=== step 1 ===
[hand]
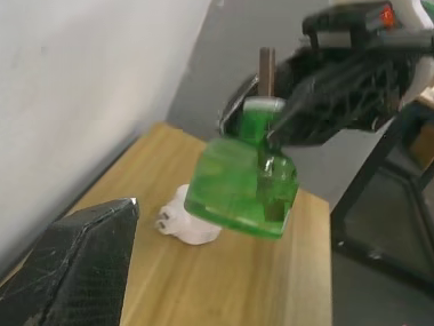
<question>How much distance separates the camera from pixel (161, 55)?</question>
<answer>Looks like 58.5 centimetres.</answer>
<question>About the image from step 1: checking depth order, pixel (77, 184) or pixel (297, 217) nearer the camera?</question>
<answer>Pixel (77, 184) is closer to the camera.</answer>
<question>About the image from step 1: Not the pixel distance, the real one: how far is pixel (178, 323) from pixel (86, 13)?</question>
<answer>The distance is about 26.1 centimetres.</answer>
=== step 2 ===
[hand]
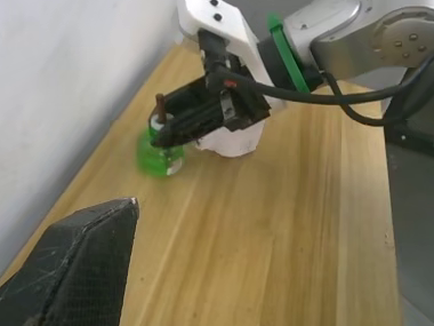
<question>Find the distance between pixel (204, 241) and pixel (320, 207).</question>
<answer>I'd say 11.9 centimetres.</answer>
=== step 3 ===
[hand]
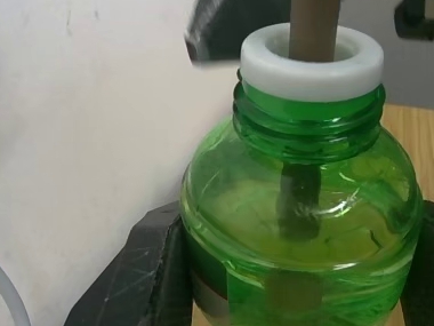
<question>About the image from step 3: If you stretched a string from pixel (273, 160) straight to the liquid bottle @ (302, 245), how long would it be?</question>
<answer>The distance is about 1.4 centimetres.</answer>
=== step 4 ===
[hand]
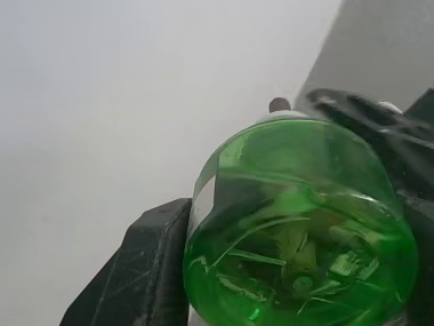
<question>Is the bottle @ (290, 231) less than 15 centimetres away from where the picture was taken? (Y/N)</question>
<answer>Y.</answer>
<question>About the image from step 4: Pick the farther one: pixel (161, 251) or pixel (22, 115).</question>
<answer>It's pixel (22, 115).</answer>
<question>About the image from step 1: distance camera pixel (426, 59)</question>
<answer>21.9 centimetres from the camera.</answer>
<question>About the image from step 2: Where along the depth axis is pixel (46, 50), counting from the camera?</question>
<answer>The camera is 35.3 centimetres from pixel (46, 50).</answer>
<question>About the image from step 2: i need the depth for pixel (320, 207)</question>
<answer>I'd say 41.6 centimetres.</answer>
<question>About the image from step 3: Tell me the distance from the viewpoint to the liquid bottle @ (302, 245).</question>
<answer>I'd say 6.8 centimetres.</answer>
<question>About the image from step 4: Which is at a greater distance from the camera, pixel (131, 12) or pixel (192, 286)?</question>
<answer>Pixel (131, 12) is the more distant one.</answer>
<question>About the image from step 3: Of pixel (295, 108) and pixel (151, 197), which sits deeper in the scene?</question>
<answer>Pixel (151, 197) is the farther one.</answer>
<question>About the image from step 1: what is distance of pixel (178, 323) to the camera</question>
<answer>Roughly 38.7 centimetres.</answer>
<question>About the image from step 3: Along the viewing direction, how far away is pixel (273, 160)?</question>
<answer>6.9 centimetres, roughly.</answer>
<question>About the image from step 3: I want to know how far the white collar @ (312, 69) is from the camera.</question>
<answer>Around 6.0 centimetres.</answer>
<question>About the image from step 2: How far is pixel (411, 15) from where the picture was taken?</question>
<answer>It's 28.2 centimetres away.</answer>
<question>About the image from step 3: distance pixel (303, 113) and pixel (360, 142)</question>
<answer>Around 1.1 centimetres.</answer>
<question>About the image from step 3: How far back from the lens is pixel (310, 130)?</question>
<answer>Looks like 6.5 centimetres.</answer>
